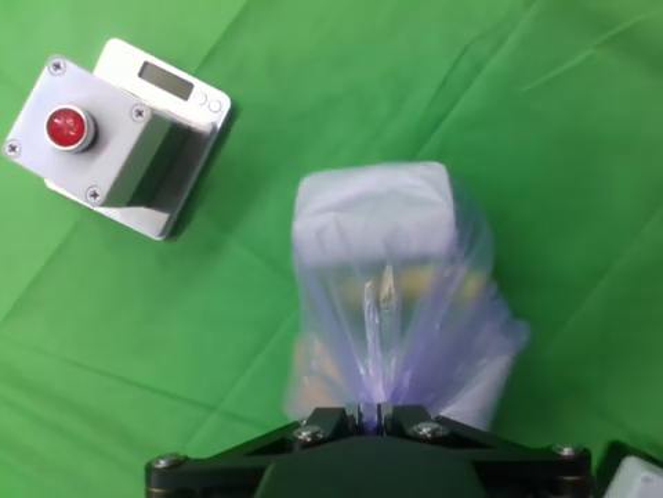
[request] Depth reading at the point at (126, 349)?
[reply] 52.4 centimetres
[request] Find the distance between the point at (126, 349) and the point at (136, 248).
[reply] 8.2 centimetres
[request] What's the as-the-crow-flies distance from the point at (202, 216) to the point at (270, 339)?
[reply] 11.3 centimetres
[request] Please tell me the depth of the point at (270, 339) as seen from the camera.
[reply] 51.4 centimetres
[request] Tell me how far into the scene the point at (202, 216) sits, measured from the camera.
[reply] 51.3 centimetres
